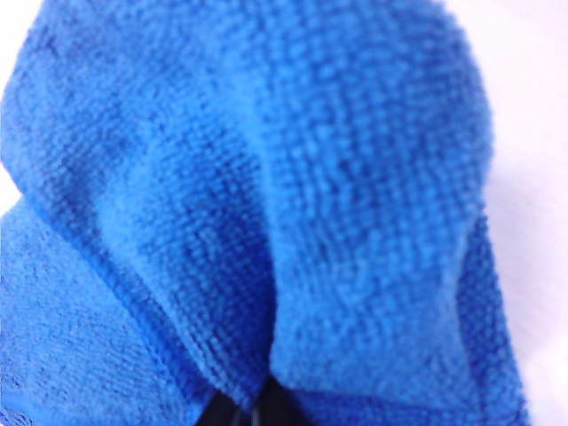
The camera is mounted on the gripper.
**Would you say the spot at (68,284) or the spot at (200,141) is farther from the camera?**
spot at (68,284)

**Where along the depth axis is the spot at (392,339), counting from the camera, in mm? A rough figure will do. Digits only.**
68

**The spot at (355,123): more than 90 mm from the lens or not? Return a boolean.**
false

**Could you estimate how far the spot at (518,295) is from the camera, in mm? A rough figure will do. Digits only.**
82

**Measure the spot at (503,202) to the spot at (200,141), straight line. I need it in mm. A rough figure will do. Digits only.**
62

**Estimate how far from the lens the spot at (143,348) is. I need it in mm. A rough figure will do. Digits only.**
97

